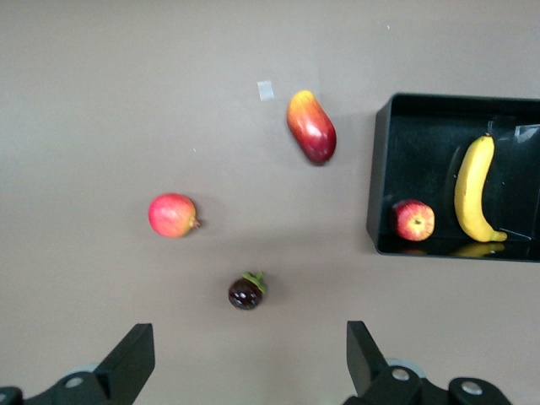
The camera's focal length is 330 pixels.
1. If the picture stays fixed, which way must the frame move to put the banana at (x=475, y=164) in the centre, right or left? Return JSON.
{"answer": "right"}
2. If a pointer landed on the mango-like fruit at (x=310, y=124) when it was meant for the banana, which direction would correct it, right or left? Return JSON.
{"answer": "right"}
3. In a horizontally flipped, selfie-style version of this photo, is the box at (x=424, y=131) on the left or right? Return JSON.
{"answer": "left"}
4. If air were blown at the apple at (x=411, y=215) from the outside inward toward the photo's middle, which way would the apple be pushed, left or right? Return JSON.
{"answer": "left"}
5. If the apple tows the mango-like fruit at (x=310, y=124) behind it, which way is the pair heading in the image, right or left? Return JSON.
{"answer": "right"}
